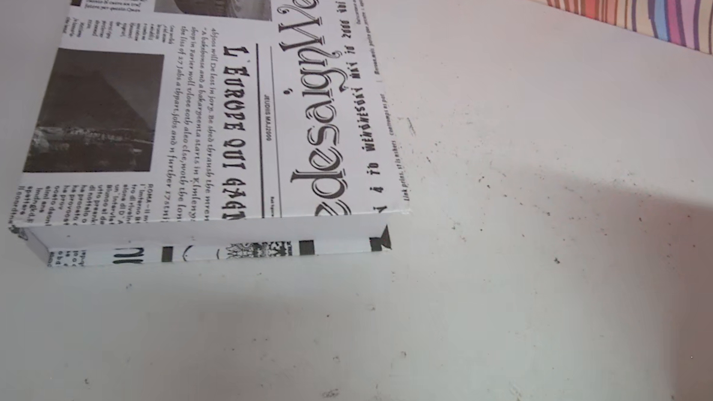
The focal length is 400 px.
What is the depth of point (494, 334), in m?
0.232
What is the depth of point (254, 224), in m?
0.193
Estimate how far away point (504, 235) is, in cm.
26.8
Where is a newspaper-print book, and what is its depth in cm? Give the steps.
Location: (211, 76)
Edges: (46, 87), (379, 70)
Apparent size = √((379 − 46)² + (87 − 70)²) = 333 px
Actual size ≈ 18.1 cm
Distance = focal length × actual size / apparent size = 400 × 18.1 / 333 = 21.7 cm
